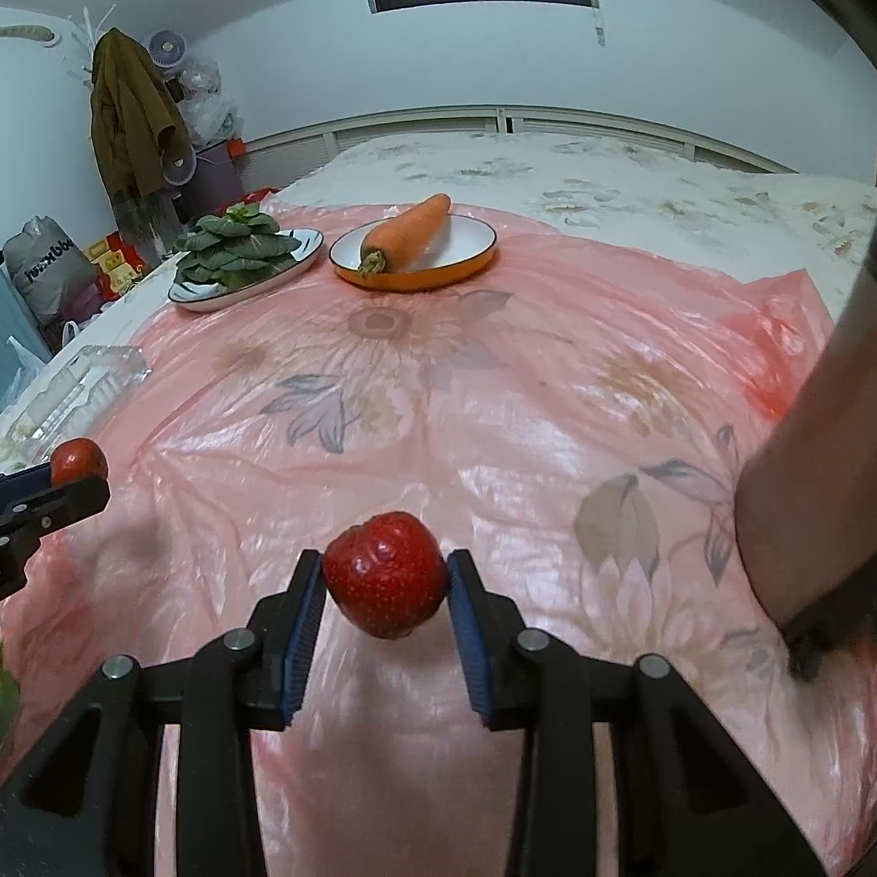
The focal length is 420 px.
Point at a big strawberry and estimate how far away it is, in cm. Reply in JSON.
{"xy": [387, 577], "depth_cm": 9.8}
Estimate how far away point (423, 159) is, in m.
0.73
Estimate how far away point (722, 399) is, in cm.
21.0
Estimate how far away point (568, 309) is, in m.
0.29
